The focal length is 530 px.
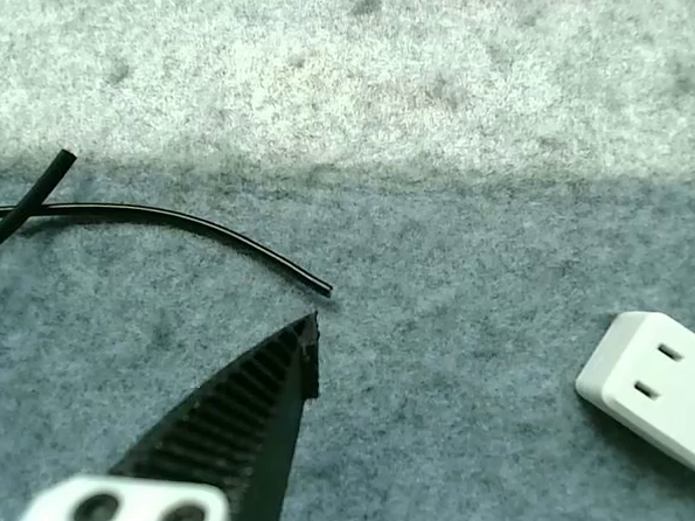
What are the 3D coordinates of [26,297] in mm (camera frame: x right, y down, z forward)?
(-101, 12, 167)

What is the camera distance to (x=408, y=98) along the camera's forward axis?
6.67 inches

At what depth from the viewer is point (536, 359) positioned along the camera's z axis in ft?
0.513

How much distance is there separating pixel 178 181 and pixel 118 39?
5.4 centimetres

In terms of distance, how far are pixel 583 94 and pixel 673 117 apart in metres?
0.028

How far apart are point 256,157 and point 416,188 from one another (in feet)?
0.171

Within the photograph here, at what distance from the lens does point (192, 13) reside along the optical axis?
17.7cm

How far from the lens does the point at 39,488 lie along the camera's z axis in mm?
159

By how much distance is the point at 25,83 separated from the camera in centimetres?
17.7

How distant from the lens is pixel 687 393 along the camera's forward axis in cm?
13.6

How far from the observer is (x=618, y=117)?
0.543 feet

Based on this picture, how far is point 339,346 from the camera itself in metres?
0.159

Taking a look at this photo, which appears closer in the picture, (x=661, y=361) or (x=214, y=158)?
(x=661, y=361)

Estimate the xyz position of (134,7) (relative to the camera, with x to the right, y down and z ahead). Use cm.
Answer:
(-7.2, -8.5, 17.8)

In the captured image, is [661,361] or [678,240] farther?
[678,240]

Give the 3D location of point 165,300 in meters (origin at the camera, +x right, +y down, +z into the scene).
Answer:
(-0.056, 0.012, 0.164)

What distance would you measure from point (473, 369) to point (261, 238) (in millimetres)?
76

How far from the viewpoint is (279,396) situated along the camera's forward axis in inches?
4.08

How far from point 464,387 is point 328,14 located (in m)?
0.127

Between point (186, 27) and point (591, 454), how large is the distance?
18.4cm
